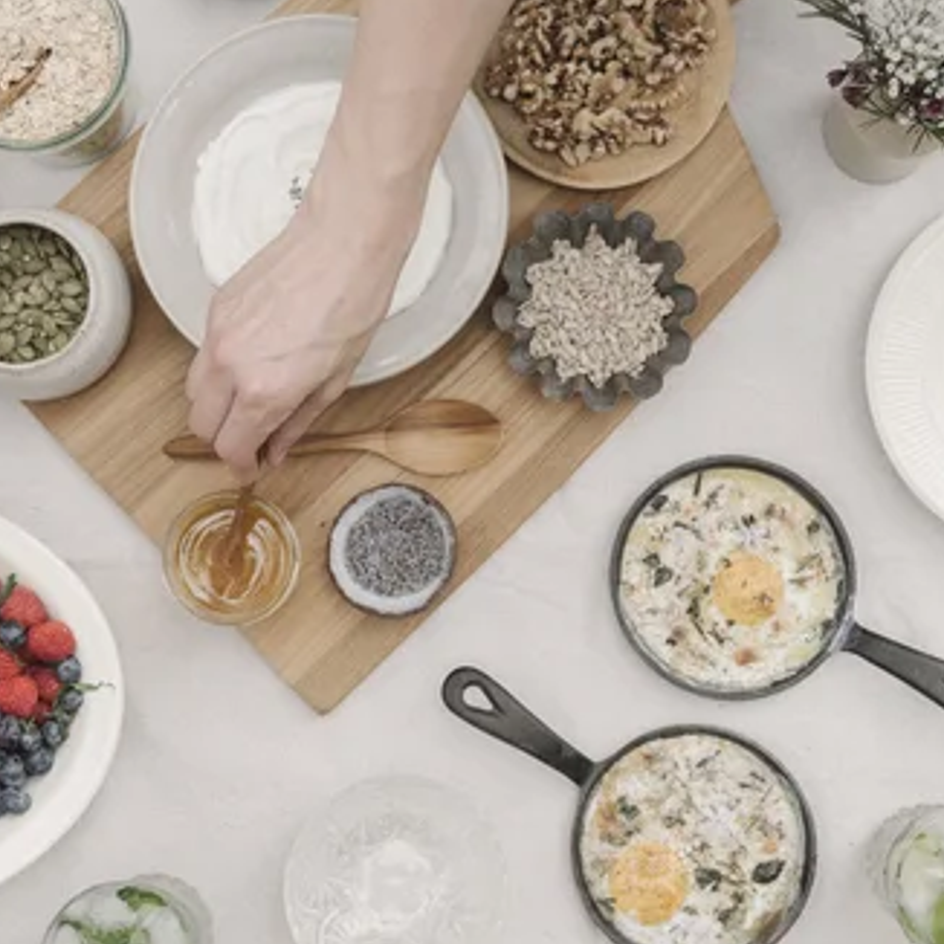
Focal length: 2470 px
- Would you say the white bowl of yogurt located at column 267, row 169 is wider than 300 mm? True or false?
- false
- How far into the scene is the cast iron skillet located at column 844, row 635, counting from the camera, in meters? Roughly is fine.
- ~1.39 m
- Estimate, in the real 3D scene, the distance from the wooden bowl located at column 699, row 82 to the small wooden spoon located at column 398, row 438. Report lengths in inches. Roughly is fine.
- ~10 in
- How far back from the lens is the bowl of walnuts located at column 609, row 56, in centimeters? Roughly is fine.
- ~139 cm
